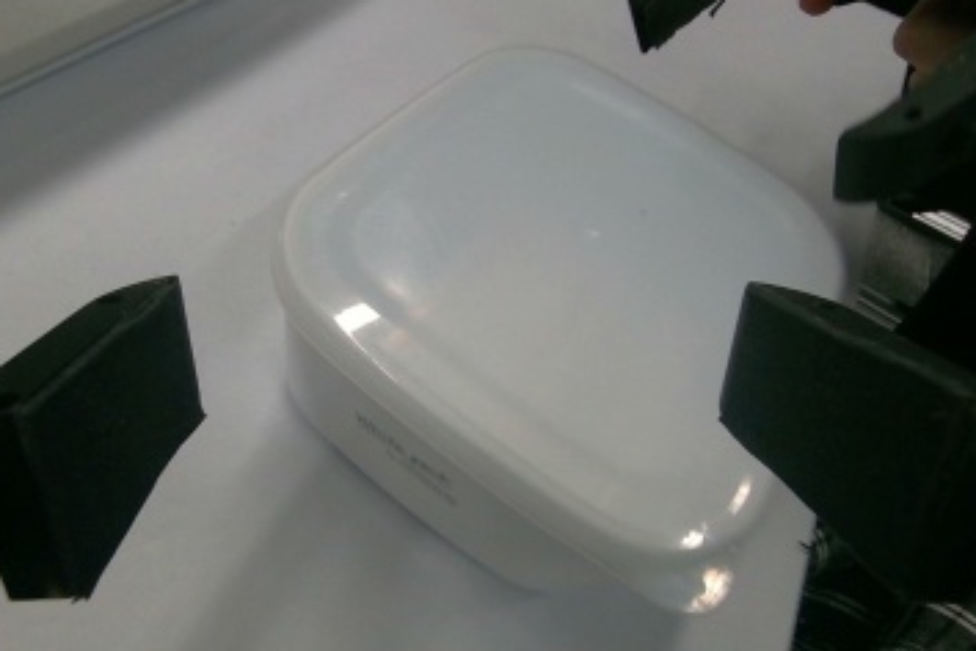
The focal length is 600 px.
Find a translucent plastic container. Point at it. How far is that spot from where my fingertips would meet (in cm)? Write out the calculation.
Where the fingertips would meet: at (472, 331), depth ≈ 11.2 cm
Translucent plastic container: at (527, 244), depth ≈ 13.5 cm
Forward = object depth - fingertip depth = 13.5 - 11.2 = 2.3 cm
Right of the fingertips ≈ 1.5 cm
Down from the fingertips ≈ -1.9 cm
Straight-line distance = √(forward² + right² + down²) = √(2.3² + 1.5² + (-1.9)²) = 3.3 cm
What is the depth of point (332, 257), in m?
0.122
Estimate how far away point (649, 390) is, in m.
0.122
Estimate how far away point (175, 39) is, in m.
0.247
